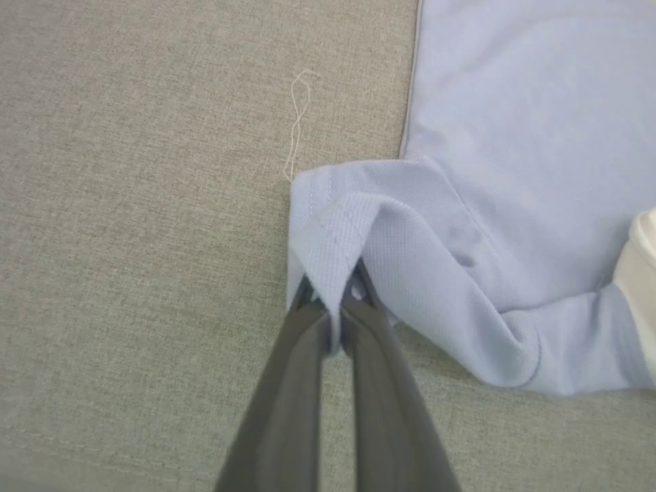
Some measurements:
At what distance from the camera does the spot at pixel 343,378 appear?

Roughly 14.6 cm.

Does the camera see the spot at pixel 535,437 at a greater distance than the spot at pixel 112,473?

Yes

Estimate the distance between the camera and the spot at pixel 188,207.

Roughly 15.2 cm from the viewpoint.

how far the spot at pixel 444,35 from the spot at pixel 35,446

About 30.2 cm, straight-line.

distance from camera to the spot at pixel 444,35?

Roughly 21.2 cm from the viewpoint.

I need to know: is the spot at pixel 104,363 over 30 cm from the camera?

No

